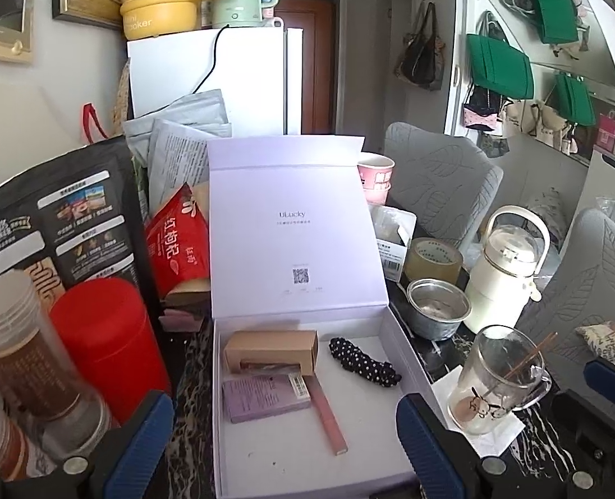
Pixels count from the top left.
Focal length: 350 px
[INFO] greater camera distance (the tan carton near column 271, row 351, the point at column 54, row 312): The tan carton near column 271, row 351
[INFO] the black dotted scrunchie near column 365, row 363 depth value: 38 cm
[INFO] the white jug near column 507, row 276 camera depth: 40 cm
